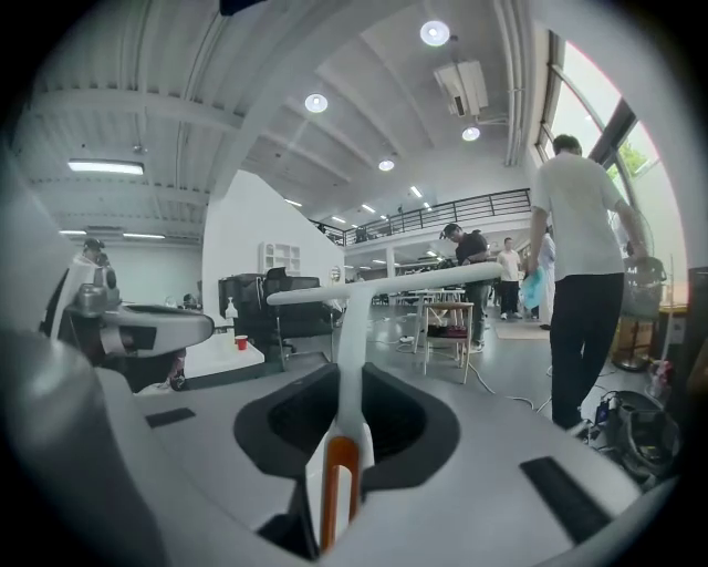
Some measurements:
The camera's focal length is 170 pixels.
(1) Quick one: the point at (357, 254) or the point at (469, 169), which is farther out from the camera?
A. the point at (469, 169) B. the point at (357, 254)
Solution: B. the point at (357, 254)
(2) what depth is the point at (437, 222) at
A. 5.4 metres B. 1.3 metres C. 3.3 metres D. 2.1 metres
Solution: A. 5.4 metres
(3) depth of the point at (481, 303)
A. 1.0 metres B. 1.6 metres
Solution: B. 1.6 metres
(4) I'd like the distance from the camera to the point at (305, 186).
A. 4.1 metres B. 7.4 metres
Solution: B. 7.4 metres
(5) The point at (469, 169) to the point at (357, 254), how far?
A. 5.4 metres B. 2.8 metres
Solution: A. 5.4 metres
(6) Tell me how far into the scene the point at (422, 131) sits, measured from the camera.
A. 0.6 metres B. 4.3 metres C. 2.2 metres D. 1.2 metres
Solution: B. 4.3 metres
